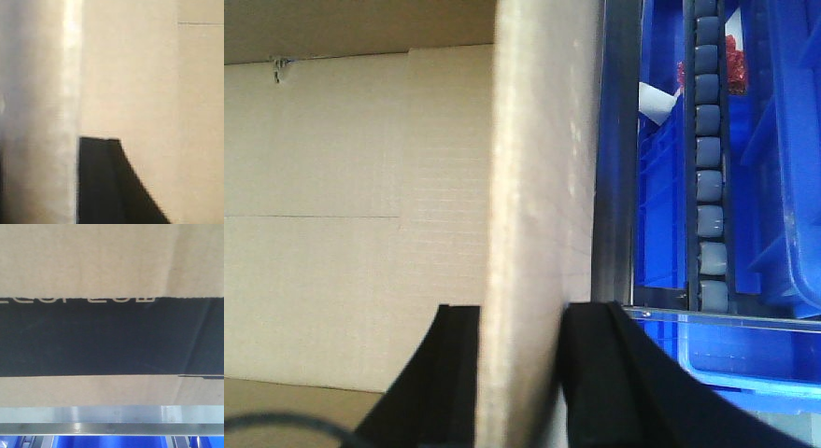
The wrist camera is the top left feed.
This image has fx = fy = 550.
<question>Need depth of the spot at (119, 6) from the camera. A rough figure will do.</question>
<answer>Roughly 13 in.</answer>
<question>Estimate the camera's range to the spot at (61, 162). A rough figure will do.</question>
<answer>Roughly 3 in.</answer>
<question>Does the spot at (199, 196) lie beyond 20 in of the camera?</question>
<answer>no</answer>
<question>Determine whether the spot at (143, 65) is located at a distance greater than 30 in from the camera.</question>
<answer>no</answer>
